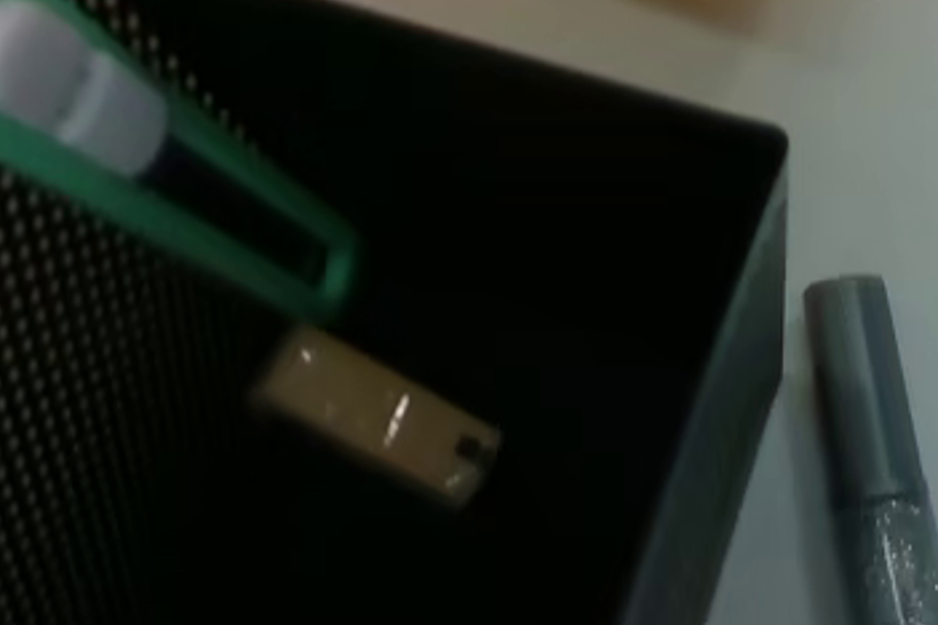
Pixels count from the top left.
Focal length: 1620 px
Question: What is the maximum extent of the tan eraser?
[A] 3.2 cm
[B] 5.7 cm
[C] 1.8 cm
Answer: [A] 3.2 cm

Question: The tan eraser width?
[A] 1.2 cm
[B] 2.4 cm
Answer: [A] 1.2 cm

Question: From the camera's point of view, is the grey art knife or the green glue farther away?
[A] the grey art knife
[B] the green glue
Answer: [A] the grey art knife

